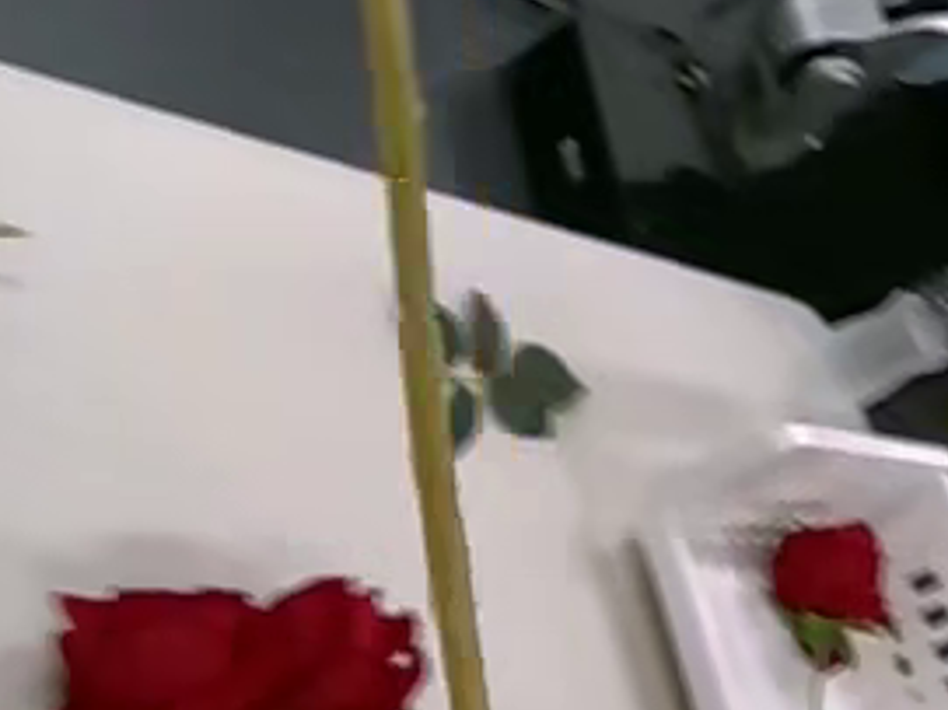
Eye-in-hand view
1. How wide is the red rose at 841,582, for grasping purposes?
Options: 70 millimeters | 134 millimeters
70 millimeters
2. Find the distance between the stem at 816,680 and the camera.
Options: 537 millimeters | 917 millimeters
917 millimeters
